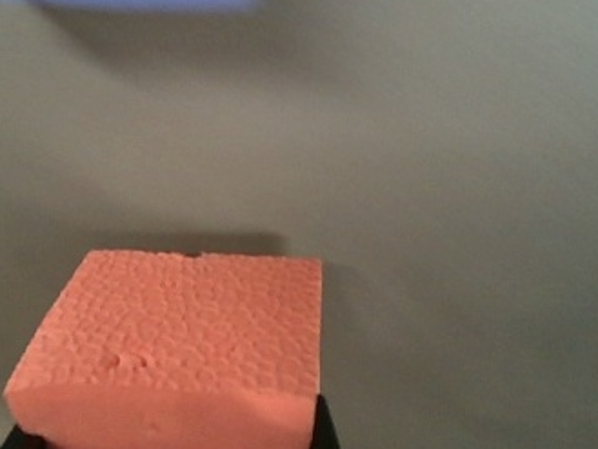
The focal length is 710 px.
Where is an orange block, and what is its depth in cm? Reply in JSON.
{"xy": [168, 377], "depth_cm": 12.8}
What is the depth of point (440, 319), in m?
0.20
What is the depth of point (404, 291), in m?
0.19
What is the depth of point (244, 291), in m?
0.16
